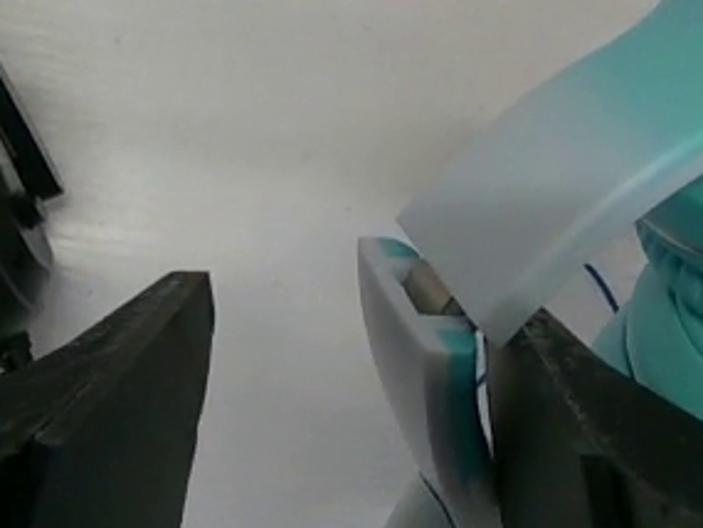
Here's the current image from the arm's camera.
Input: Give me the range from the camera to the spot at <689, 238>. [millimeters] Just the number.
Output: 131
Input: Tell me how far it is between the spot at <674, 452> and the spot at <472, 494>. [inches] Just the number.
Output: 2.5
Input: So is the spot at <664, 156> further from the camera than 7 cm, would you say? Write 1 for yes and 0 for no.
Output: 1
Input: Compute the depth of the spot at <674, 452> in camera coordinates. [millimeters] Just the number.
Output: 81
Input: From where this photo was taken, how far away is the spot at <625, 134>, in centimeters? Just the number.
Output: 11.8
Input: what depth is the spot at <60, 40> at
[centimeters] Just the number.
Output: 33.4
